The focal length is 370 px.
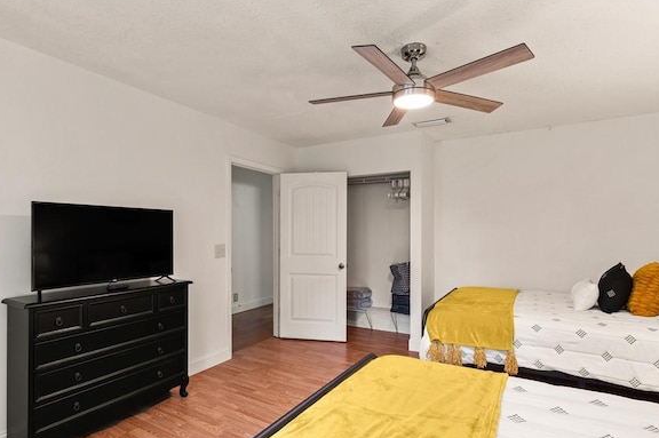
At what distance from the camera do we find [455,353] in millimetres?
3075

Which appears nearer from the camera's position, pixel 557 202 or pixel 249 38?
pixel 249 38

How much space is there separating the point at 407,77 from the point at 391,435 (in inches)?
71.3

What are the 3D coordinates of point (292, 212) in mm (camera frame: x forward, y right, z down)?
(4785, -476, -86)

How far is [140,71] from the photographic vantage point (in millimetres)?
2791

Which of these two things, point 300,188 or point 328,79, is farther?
point 300,188

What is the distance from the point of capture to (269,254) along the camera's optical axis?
6.75m

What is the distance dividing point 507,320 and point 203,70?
10.0 feet

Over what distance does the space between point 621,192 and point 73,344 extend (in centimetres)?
502

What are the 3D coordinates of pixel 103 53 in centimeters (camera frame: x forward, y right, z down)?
(252, -150, -110)

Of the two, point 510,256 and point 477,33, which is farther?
point 510,256

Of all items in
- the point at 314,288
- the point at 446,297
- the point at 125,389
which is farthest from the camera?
the point at 314,288

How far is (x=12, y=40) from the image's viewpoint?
2379mm

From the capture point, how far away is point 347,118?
3871mm

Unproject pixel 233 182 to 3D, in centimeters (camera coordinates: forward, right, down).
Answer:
(622, -159, -61)

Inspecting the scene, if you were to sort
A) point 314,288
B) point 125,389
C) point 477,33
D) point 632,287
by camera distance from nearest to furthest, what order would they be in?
point 477,33, point 125,389, point 632,287, point 314,288

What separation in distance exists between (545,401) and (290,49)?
2380mm

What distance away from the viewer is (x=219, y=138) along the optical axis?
3.89 metres

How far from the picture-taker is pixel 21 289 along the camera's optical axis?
2403mm

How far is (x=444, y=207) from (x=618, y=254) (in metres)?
1.89

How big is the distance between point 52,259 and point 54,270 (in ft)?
0.25

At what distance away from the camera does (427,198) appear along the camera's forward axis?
14.8 ft

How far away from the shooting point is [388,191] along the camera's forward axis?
5236mm
